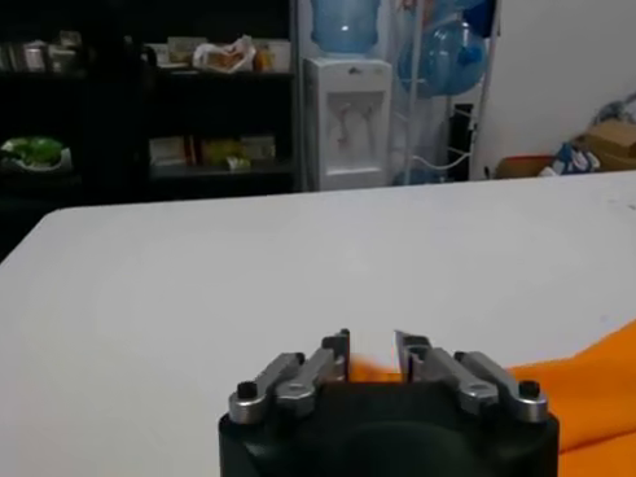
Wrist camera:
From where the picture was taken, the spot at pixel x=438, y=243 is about 0.53 m away.
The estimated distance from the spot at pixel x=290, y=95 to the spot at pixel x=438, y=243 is 1.44 m.
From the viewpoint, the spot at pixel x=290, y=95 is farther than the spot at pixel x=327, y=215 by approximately 1.20 m.
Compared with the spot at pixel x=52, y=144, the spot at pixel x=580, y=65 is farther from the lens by 0.54 m.
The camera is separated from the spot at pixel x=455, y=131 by 2.09 m.
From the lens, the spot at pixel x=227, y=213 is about 0.61 m away.
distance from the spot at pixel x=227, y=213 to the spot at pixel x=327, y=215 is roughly 0.14 m
